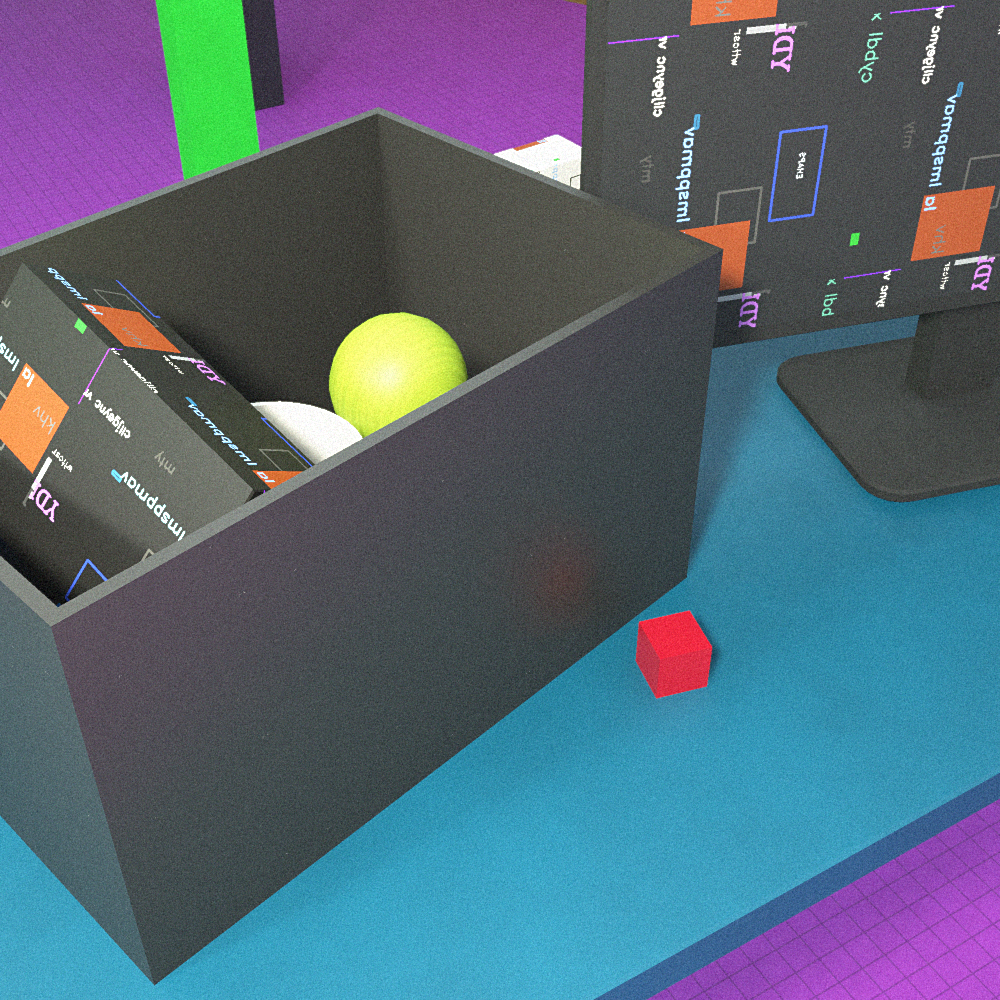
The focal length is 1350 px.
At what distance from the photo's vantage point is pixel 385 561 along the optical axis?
1.919 feet

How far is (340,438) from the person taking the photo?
2.210ft

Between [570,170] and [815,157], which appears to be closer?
[815,157]

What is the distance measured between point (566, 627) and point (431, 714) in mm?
100

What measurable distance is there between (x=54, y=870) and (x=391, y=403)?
0.274 meters

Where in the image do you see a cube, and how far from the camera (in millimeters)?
(673, 654), 718 millimeters

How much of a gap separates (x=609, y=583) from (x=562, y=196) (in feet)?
0.697

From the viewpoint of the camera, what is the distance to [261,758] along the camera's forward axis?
0.583 metres

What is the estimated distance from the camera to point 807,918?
166.1 cm

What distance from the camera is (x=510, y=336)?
32.13 inches

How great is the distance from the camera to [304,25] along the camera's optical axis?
13.658ft

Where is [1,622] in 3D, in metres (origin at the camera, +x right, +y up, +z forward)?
(-0.187, -0.046, 0.506)

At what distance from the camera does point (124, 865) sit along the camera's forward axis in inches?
21.55

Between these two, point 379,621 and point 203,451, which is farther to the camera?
point 379,621

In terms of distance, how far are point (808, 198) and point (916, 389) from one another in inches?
8.25

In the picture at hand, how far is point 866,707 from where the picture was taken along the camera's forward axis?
72.9cm

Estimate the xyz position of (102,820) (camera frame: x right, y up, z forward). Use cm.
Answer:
(-15.7, -12.7, 53.2)

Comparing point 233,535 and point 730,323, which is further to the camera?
point 730,323
